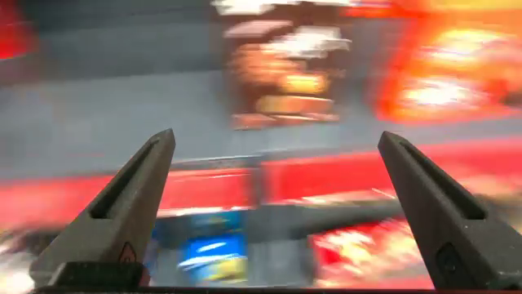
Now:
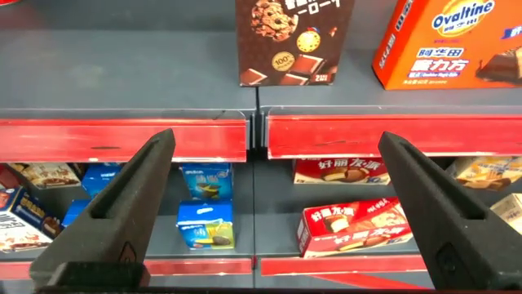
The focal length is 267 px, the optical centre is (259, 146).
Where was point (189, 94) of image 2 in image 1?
[188, 142]
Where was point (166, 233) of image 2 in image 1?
[177, 267]
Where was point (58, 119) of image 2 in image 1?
[56, 179]
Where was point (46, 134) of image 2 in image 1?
[44, 194]
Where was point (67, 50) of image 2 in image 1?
[66, 101]
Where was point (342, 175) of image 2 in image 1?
hidden
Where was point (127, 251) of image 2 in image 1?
on the gripper
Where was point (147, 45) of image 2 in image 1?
[145, 90]
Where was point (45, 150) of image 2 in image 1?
[44, 210]
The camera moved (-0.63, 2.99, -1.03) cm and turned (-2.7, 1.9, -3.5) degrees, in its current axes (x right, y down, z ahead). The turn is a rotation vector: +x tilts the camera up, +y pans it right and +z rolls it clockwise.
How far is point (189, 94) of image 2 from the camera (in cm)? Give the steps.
Match in image 1: (188, 142)
Lens distortion: small
With the camera's turn undone = (188, 142) rotated by (2.7, -1.9, 3.5) degrees = (179, 125)
Parallax in y = 125 - 94 = 31 px
Pixels from centre = 125 - 146 = -21 px
Depth = (focal length * move down - pixels from centre * move ahead) / parallax = (267 * 2.99 - (-21) * (-1.03)) / 31 = (798.33 - 21.63) / 31 = 776.7 / 31 = 25.1 cm
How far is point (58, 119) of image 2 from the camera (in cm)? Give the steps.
Match in image 1: (56, 179)
Lens distortion: small
With the camera's turn undone = (56, 179) rotated by (2.7, -1.9, 3.5) degrees = (41, 154)
Parallax in y = 154 - 119 = 35 px
Pixels from centre = 154 - 146 = 8 px
Depth = (focal length * move down - pixels from centre * move ahead) / parallax = (267 * 2.99 - 8 * (-1.03)) / 35 = (798.33 - (-8.24)) / 35 = 806.57 / 35 = 23.0 cm
